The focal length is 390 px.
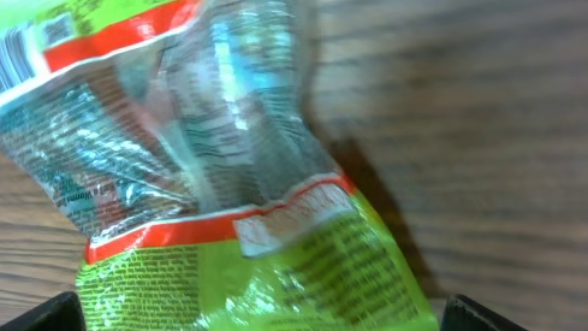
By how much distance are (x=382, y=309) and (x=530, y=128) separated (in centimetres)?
7.3

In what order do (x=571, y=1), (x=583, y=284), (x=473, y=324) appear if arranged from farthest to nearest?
(x=583, y=284) > (x=571, y=1) > (x=473, y=324)

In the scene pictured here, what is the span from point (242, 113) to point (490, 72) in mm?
77

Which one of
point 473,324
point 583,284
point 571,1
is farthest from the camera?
point 583,284

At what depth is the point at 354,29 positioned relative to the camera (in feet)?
0.419

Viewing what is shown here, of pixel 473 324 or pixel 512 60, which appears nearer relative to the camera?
pixel 473 324

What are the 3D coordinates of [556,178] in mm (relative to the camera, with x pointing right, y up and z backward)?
(83, -4, -130)

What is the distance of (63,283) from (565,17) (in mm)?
227

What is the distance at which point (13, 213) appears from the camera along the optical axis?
178 millimetres

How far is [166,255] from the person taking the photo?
124mm

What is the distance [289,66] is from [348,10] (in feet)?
0.083

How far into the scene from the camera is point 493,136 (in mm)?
130

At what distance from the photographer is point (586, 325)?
0.467ft

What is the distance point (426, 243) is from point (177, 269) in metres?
0.088

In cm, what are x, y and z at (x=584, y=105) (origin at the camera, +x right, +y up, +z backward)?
(8.6, 1.8, -12.3)

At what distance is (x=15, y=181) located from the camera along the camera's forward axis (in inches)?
6.72

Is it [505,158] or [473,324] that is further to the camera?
[505,158]

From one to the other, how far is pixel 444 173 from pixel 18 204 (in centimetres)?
18.7

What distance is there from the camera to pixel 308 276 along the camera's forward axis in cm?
12.0

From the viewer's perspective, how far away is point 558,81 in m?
0.122

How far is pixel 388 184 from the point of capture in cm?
14.0

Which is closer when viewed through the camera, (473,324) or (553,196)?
(473,324)

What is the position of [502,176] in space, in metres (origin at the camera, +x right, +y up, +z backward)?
(0.067, -0.004, -0.133)
